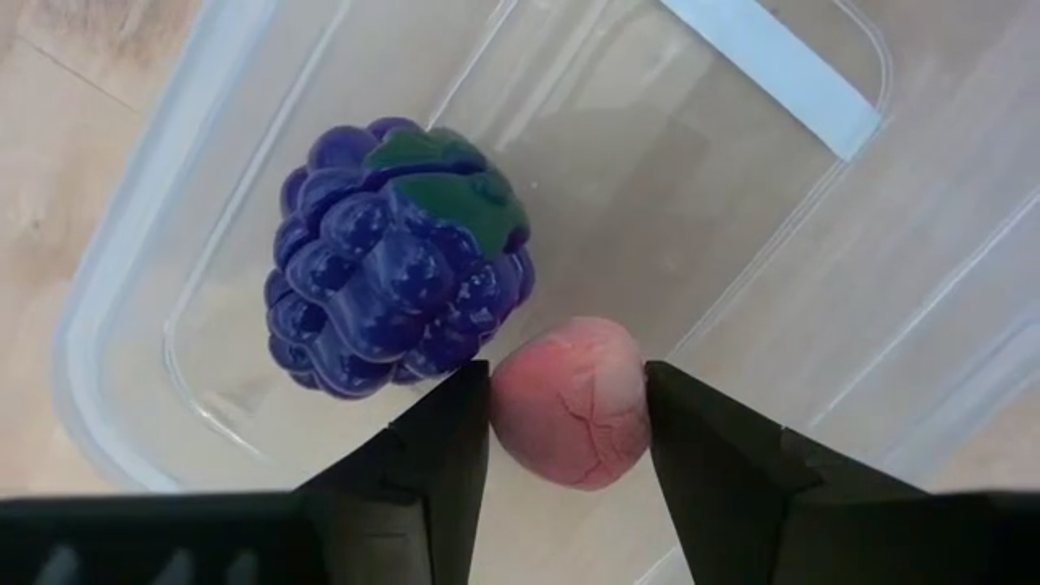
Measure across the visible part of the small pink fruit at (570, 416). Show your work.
Physical span ≈ 3.0 cm
Endpoints: (562, 323), (576, 487)
Apparent span = sqrt((576 - 562)^2 + (487 - 323)^2) = 165 px
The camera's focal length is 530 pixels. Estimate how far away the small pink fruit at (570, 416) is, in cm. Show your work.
Distance = focal length * physical span / apparent span = 530 * 3.0 / 165 = 9.6 cm
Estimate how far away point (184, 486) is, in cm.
15.3
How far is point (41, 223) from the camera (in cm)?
13.6
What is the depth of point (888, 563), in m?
0.045
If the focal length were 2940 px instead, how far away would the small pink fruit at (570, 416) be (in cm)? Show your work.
Distance = focal length * physical span / apparent span = 2940 * 3.0 / 165 = 53.5 cm
